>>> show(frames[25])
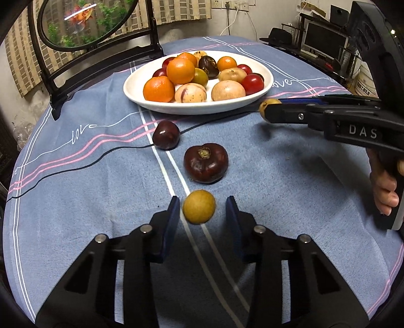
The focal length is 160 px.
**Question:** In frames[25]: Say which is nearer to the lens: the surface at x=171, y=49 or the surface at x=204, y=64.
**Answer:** The surface at x=204, y=64

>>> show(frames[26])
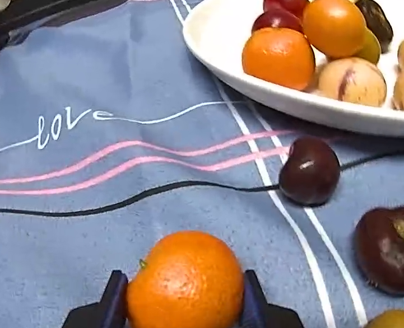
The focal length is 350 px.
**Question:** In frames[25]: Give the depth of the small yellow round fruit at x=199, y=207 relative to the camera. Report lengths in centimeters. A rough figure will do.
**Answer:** 11 cm

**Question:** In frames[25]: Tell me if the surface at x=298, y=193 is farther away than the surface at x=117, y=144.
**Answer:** No

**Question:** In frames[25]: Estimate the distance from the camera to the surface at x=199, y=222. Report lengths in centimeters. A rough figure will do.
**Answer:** 11 cm

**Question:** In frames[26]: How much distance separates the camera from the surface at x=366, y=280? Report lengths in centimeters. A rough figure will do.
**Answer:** 13 cm

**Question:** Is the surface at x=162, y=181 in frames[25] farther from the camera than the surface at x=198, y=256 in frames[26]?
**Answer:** Yes

